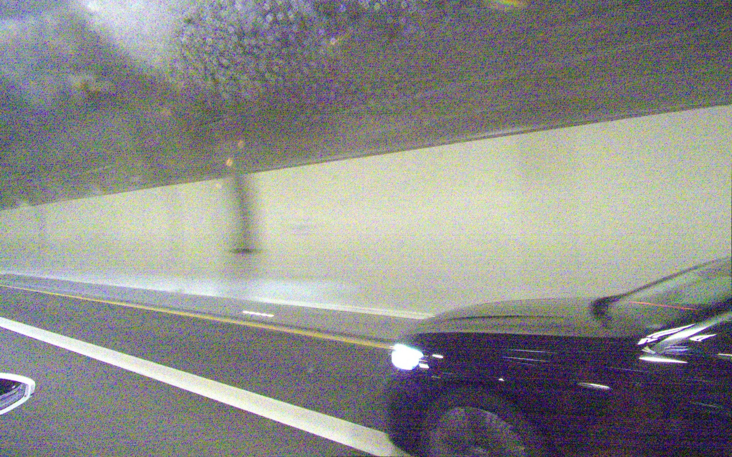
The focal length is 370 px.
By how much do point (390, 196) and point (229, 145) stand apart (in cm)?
421

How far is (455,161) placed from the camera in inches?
253

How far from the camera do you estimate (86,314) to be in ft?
25.6

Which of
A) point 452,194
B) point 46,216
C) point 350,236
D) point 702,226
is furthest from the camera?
point 46,216

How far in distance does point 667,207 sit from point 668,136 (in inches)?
35.5

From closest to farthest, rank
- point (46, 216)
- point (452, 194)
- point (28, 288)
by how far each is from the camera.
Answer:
point (452, 194)
point (28, 288)
point (46, 216)

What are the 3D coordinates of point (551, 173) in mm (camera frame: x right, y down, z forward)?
(2849, -911, 5751)

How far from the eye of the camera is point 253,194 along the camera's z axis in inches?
363

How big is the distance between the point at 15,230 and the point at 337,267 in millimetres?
19573

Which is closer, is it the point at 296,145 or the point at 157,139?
the point at 296,145

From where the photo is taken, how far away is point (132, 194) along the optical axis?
12084 millimetres

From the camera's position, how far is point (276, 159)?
8457mm

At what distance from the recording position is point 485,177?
20.6 ft

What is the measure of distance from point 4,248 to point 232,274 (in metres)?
17.7

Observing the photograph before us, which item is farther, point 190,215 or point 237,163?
point 190,215

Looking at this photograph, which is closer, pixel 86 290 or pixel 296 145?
pixel 296 145

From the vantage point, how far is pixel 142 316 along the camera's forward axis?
7.52 meters

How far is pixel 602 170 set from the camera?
5.41m

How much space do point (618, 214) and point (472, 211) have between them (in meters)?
2.09

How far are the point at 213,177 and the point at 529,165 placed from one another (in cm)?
770

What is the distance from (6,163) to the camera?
15.7m

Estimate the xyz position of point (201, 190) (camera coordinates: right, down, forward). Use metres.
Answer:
(-4.50, -1.17, 10.23)

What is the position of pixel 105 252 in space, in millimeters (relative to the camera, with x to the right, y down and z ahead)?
(-9354, 574, 13387)
